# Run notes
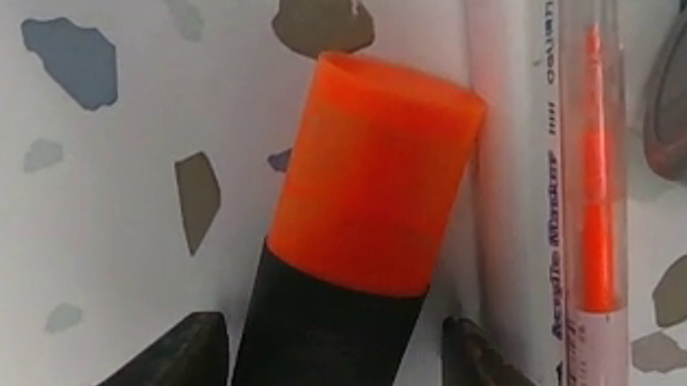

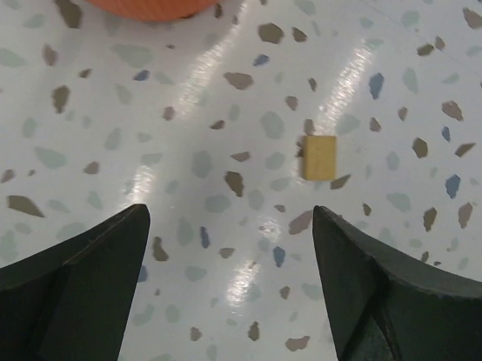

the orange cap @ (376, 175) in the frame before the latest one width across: 1.0 in
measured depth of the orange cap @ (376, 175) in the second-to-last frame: 5.0 in
